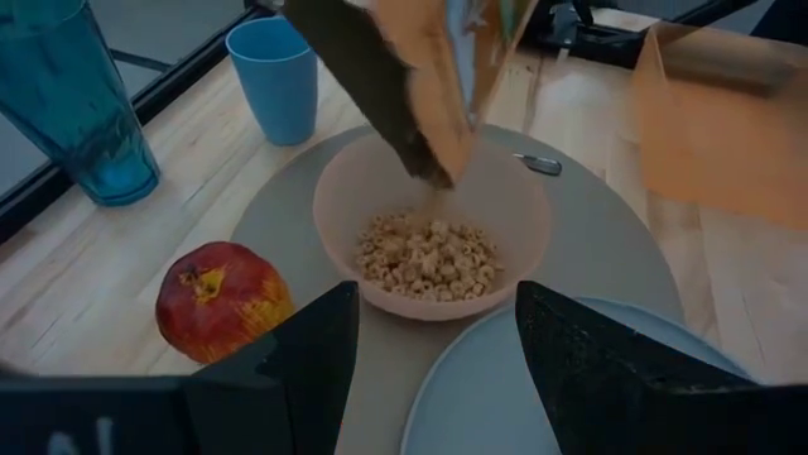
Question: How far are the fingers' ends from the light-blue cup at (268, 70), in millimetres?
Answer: 310 millimetres

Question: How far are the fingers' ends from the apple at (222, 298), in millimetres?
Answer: 163 millimetres

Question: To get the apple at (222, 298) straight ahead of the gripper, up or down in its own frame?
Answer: down

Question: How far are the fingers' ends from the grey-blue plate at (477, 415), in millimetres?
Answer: 193 millimetres

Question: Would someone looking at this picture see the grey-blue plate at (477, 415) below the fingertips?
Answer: yes

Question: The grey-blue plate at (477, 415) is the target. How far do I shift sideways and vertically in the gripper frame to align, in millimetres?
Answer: right: 36 millimetres, then down: 151 millimetres

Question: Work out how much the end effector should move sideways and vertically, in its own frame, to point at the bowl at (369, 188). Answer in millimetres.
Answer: left: 43 millimetres, then down: 30 millimetres

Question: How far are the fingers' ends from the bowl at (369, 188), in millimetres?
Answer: 250 millimetres

